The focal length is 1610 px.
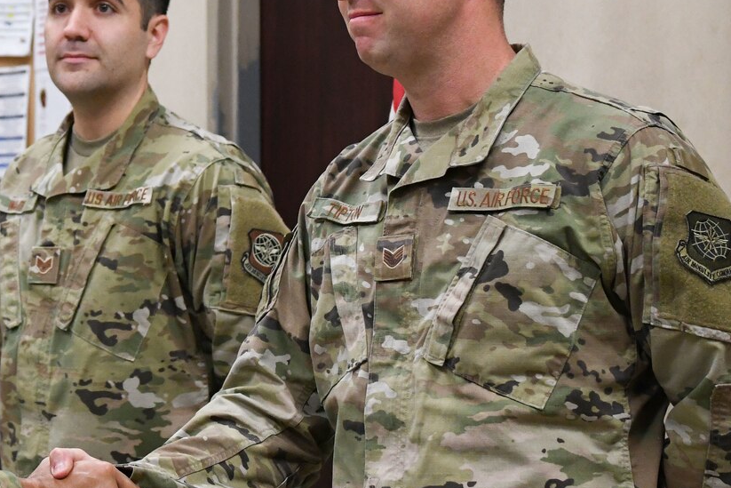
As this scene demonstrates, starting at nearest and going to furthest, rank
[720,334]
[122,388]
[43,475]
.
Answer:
[720,334], [43,475], [122,388]

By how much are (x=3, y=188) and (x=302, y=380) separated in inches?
43.6

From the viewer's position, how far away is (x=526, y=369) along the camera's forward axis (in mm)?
1864

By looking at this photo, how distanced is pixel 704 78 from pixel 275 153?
135cm

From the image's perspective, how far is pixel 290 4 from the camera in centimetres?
361

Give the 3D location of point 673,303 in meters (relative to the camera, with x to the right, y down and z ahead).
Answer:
(0.34, 0.07, 1.83)

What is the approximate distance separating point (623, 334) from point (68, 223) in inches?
49.9

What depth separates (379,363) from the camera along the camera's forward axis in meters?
1.96

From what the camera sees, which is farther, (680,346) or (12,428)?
(12,428)

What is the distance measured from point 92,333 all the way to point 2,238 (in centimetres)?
37

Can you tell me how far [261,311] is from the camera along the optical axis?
221cm

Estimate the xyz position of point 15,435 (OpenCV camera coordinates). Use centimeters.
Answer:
(-63, 34, 288)

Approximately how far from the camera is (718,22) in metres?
2.53

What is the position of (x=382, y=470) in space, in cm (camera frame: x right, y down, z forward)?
(2, 27, 193)

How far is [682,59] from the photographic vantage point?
8.50 feet

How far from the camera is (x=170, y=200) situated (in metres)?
2.76

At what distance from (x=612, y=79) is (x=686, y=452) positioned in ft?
3.23

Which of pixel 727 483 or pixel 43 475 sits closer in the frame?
pixel 727 483

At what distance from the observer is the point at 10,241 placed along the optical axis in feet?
9.68

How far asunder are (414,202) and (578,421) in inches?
13.4

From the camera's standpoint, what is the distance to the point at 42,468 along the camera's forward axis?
224 cm

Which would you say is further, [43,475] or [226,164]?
[226,164]

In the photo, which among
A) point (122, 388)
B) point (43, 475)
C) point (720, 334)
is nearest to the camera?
point (720, 334)
